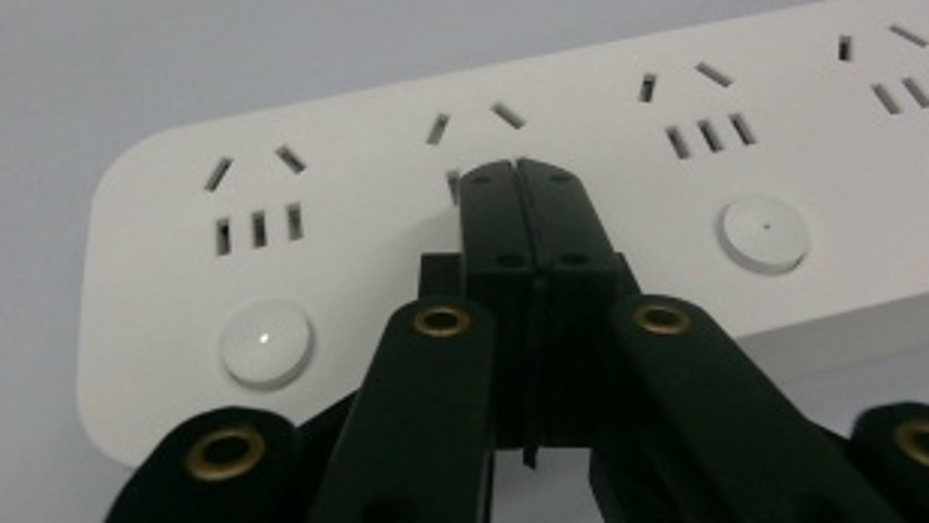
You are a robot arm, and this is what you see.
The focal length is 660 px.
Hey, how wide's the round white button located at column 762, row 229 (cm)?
1.5 centimeters
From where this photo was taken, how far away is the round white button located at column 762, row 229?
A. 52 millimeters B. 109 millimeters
B. 109 millimeters
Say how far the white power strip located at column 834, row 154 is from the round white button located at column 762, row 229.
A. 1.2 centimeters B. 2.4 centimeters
B. 2.4 centimeters
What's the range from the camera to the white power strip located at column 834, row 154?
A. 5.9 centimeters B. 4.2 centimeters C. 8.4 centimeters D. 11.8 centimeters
D. 11.8 centimeters
